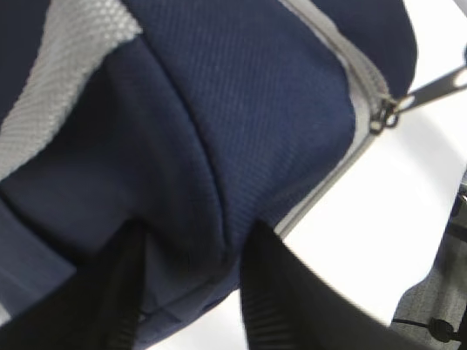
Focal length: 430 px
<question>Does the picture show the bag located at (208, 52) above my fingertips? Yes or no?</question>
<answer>Yes.</answer>
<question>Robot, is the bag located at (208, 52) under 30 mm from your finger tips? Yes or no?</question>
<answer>No.</answer>
